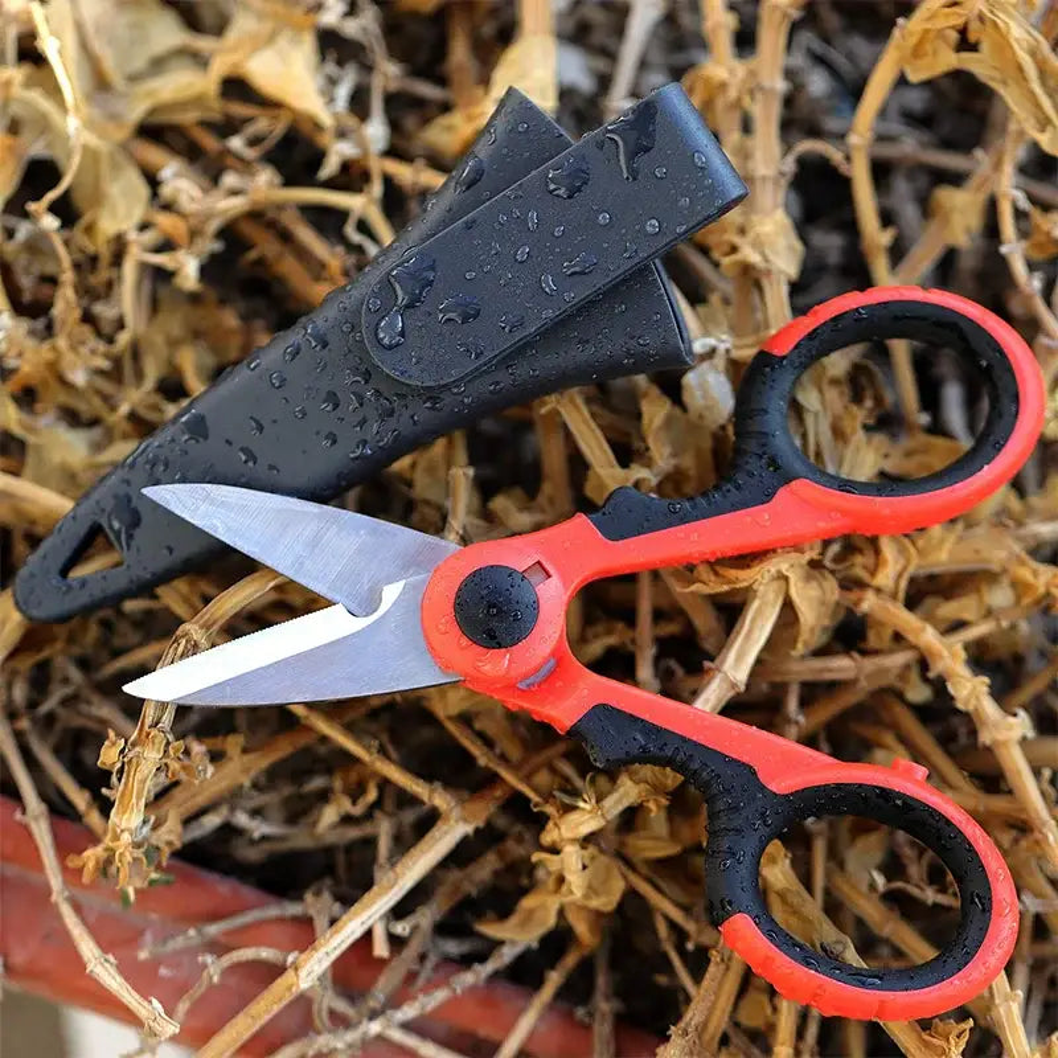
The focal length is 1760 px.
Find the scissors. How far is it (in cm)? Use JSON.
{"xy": [628, 724], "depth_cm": 28.2}
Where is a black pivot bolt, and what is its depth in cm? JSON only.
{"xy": [496, 606], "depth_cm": 27.3}
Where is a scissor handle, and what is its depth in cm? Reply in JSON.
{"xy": [832, 493], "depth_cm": 28.6}
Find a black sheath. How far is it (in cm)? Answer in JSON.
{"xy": [427, 333], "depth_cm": 28.2}
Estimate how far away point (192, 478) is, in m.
0.295
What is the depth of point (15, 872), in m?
0.323
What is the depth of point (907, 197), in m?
0.361
